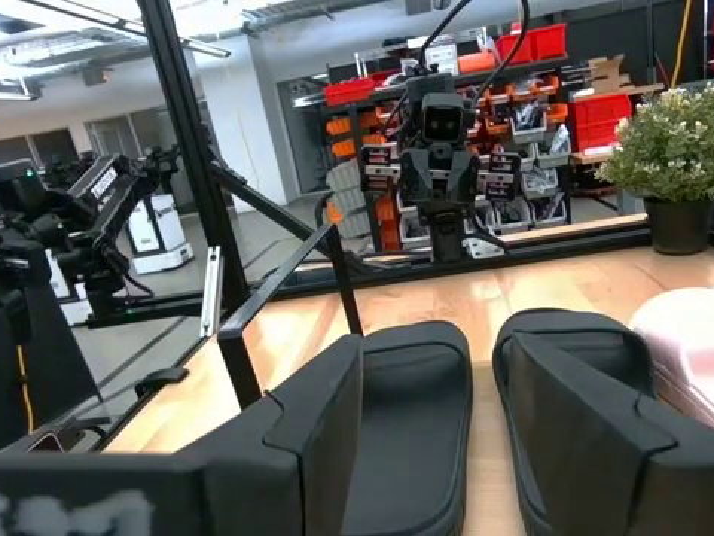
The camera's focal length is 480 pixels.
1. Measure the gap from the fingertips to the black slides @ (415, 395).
approximately 23.0 cm
